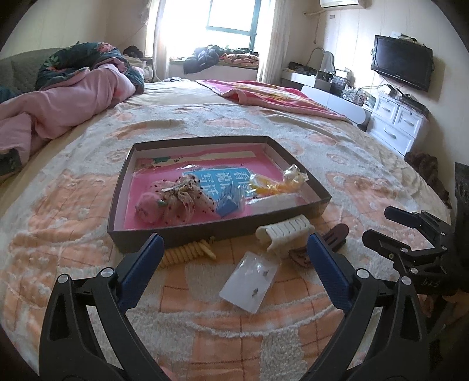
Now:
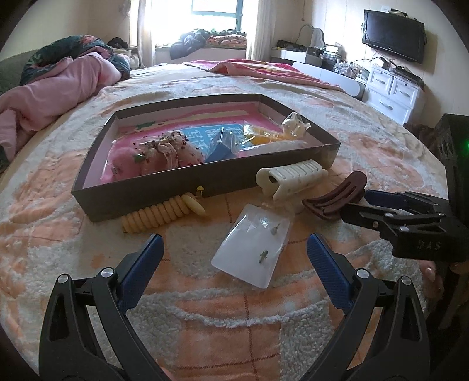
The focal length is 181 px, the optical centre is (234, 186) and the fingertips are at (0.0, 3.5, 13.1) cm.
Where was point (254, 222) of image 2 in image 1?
[251, 267]
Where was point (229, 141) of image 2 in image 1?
[237, 197]
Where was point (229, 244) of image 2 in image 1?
[232, 282]
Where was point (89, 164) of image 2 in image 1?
[116, 202]
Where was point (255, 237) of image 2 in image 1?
[250, 278]
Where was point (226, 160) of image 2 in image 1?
[233, 218]
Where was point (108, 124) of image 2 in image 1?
[128, 158]
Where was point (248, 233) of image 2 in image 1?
[246, 275]
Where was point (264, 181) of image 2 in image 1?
[261, 235]
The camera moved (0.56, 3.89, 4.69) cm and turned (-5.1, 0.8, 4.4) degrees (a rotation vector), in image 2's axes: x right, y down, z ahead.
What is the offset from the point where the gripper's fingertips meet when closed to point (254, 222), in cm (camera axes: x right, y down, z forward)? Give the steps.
Match in image 1: (251, 267)
Lens distortion: too large to triangulate
Depth by eye ≈ 13.5 cm
Right of the camera = (x − centre x) × depth / focal length = (254 − 234) × 13.5 / 181 = 1.5 cm
Down from the camera = (y − centre y) × depth / focal length = (222 − 186) × 13.5 / 181 = 2.7 cm
From the fingertips = (right, down, depth) − fingertips = (1.5, 2.7, 13.5) − (0.0, 3.5, 13.1) = (1.5, -0.8, 0.4) cm
Would the fingertips close on that exact spot? maybe
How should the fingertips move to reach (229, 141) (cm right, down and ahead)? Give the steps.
Match in image 1: (237, 197)
Lens distortion: small
Corrected for the turn = (237, 197) rotated by (5.1, -0.8, -4.4) degrees = (235, 181)
Disparity in y = 181 − 141 = 40 px
Pixels from centre = 181 − 186 = -5 px
Depth = (focal length × move down − pixels from centre × move ahead) / disparity = (181 × 3.89 − (-5) × 4.69) / 40 = (704.09 − (-23.45)) / 40 = 727.54 / 40 = 18.2 cm
Right of the camera = (x − centre x) × depth / focal length = (229 − 234) × 18.2 / 181 = -0.5 cm
Down from the camera = (y − centre y) × depth / focal length = (141 − 186) × 18.2 / 181 = -4.5 cm
From the fingertips = (right, down, depth) − fingertips = (-0.5, -4.5, 18.2) − (0.0, 3.5, 13.1) = (-0.5, -8.0, 5.1) cm
Would the fingertips close on that exact spot? no
